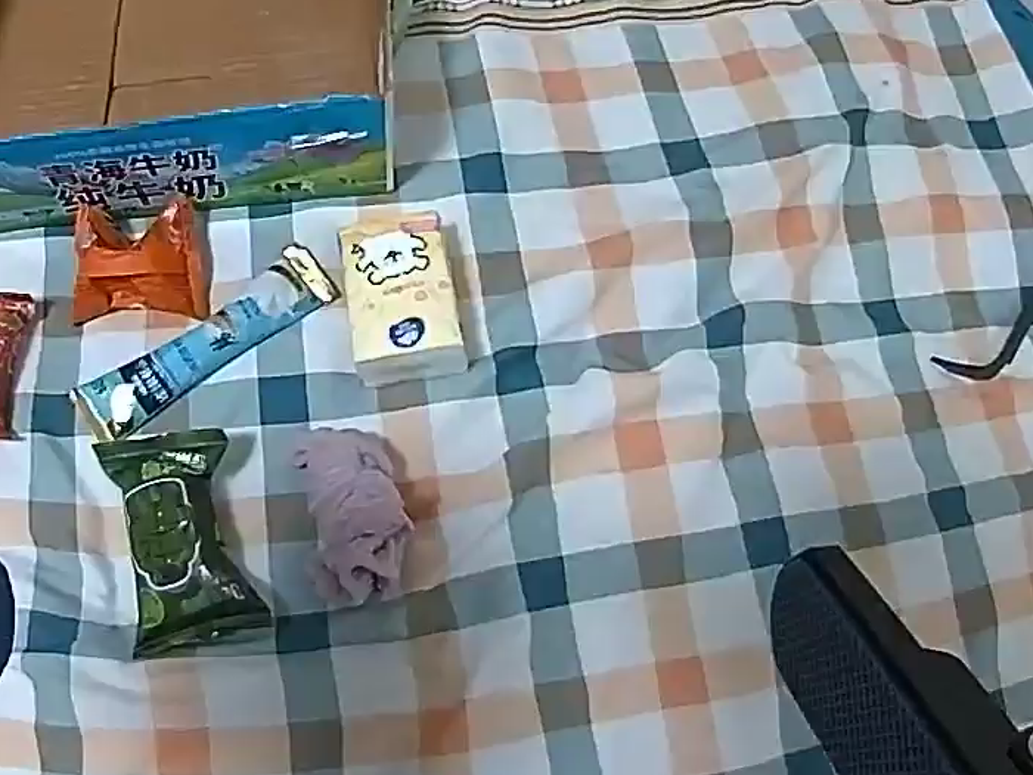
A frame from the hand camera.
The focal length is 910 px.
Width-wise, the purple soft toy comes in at 5.0 centimetres.
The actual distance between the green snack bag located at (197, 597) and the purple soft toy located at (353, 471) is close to 11.3 centimetres.
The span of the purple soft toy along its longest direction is 9.4 centimetres.
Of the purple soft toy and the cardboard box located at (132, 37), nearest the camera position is the purple soft toy.
